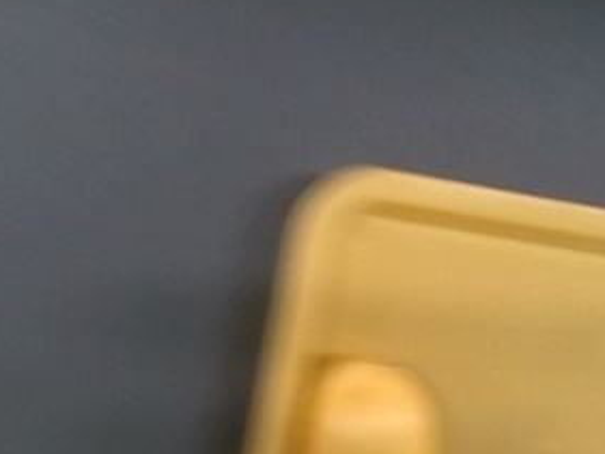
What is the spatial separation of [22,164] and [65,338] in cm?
8.6

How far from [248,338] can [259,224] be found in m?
0.058

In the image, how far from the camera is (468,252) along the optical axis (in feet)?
1.423

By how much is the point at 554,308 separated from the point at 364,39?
173mm

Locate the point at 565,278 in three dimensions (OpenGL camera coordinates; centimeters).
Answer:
(13.7, -2.8, -44.9)

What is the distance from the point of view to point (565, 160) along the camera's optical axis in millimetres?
444

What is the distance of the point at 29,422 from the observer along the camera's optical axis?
398 mm

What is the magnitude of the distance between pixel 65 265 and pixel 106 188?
42 millimetres

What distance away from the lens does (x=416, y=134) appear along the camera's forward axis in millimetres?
424

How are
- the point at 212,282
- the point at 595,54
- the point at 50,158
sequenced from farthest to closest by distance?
1. the point at 595,54
2. the point at 212,282
3. the point at 50,158

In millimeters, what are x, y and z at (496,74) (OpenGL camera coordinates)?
(96, 76, -429)

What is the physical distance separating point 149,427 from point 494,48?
0.256 metres

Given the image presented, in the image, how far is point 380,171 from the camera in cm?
39.0

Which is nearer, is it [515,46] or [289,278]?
[289,278]

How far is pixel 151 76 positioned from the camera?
0.390 meters

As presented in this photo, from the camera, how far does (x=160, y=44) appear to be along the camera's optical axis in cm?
38.9

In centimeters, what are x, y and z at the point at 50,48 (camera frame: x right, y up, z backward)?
(-11.6, 8.2, -37.7)

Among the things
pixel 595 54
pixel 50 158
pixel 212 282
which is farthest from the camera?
pixel 595 54

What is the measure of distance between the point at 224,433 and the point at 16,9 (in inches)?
9.02

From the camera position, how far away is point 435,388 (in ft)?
1.445

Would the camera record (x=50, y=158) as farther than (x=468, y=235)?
No

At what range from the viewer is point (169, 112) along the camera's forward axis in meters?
0.394
